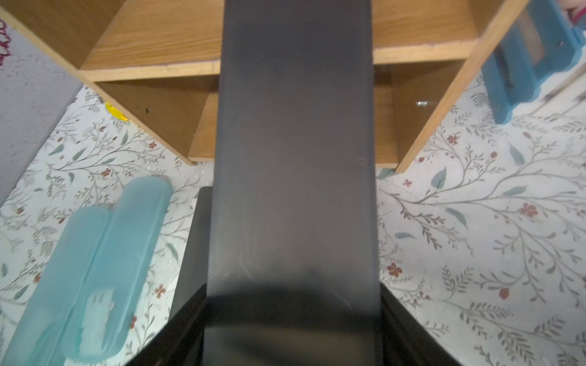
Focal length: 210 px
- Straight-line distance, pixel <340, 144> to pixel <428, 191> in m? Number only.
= 0.238
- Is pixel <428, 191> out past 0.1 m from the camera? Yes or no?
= Yes
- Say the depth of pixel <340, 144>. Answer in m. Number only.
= 0.084
